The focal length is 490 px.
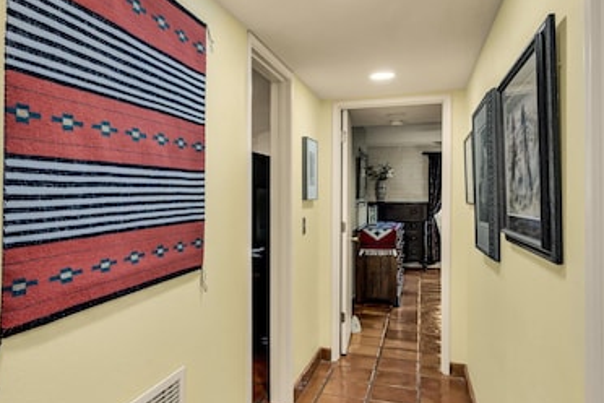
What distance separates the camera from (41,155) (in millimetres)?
1032

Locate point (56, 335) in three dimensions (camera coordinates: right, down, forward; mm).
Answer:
(-598, 327, 1120)

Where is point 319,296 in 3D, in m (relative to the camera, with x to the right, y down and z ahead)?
(0.12, 0.79, 4.22)

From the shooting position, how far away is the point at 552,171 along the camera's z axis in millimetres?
1387

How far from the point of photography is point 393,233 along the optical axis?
6.44 meters

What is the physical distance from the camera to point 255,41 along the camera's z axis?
102 inches

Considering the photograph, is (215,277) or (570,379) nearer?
(570,379)

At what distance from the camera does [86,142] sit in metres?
1.17

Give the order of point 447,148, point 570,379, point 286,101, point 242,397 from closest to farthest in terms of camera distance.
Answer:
point 570,379
point 242,397
point 286,101
point 447,148

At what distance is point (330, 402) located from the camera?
11.4 ft

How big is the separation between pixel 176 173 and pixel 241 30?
104 centimetres

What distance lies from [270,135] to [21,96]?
2496mm

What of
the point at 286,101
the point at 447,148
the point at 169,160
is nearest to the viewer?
the point at 169,160

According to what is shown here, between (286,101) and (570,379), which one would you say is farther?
(286,101)

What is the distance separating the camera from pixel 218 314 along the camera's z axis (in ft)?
7.03

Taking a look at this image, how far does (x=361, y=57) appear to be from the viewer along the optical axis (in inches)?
119

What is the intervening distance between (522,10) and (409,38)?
3.03 ft

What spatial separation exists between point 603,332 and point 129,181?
3.86 ft

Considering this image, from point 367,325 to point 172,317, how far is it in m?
4.05

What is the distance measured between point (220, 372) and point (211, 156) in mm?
959

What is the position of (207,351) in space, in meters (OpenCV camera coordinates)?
(-0.40, 0.62, 2.02)

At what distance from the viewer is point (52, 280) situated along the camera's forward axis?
1.07 metres

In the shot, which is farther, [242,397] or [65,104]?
[242,397]
